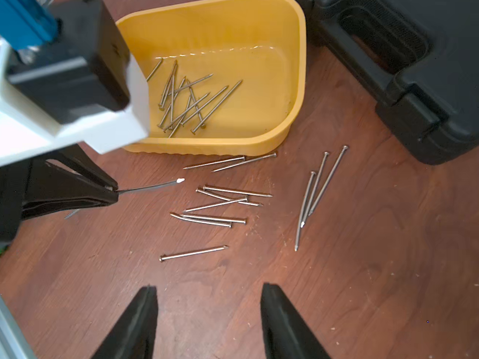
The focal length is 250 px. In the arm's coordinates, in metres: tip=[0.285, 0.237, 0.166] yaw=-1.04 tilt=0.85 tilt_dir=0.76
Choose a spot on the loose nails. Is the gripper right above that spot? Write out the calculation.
Loose nails: at (217, 204)
Going straight down, the gripper lands at: (252, 277)
Gap right in the picture ~ -0.034 m
Gap up in the picture ~ 0.066 m
Picture right, in the arm's axes = (cos(yaw), sin(yaw)) = (cos(-1.04), sin(-1.04)) = (0.506, -0.862)
Picture up, in the arm's axes = (-sin(yaw), cos(yaw)) = (0.862, 0.506)
Move = gap right * picture right + gap up * picture up = -0.034 * (0.506, -0.862) + 0.066 * (0.862, 0.506) = (0.040, 0.063) m
Target = tip + move = (0.285, 0.237) + (0.040, 0.063) = (0.325, 0.300) m
Length of the move = sqrt(0.040**2 + 0.063**2) = 0.075 m
Lined up (within 0.02 m)? 0.075 >= 0.02, so no
